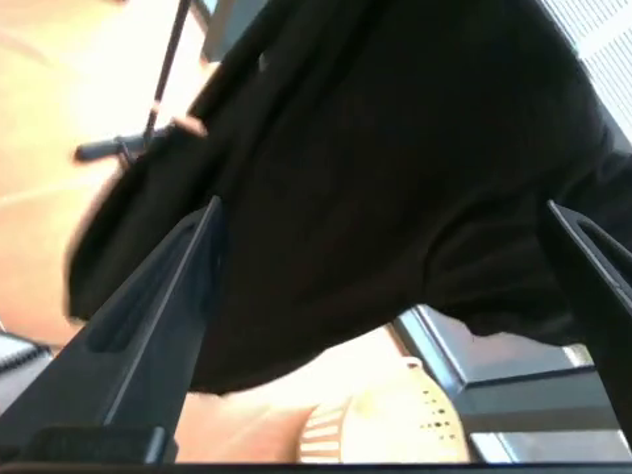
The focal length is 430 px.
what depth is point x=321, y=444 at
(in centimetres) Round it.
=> Roughly 110 centimetres from the viewpoint.
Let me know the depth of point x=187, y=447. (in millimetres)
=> I'd say 1068 millimetres.
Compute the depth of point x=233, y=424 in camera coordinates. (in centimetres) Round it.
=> The camera is 114 centimetres from point x=233, y=424.
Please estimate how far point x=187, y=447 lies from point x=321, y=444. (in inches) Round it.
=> ~13 inches
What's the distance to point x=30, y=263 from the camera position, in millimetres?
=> Looks like 1073 millimetres.
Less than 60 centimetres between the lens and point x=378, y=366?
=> No
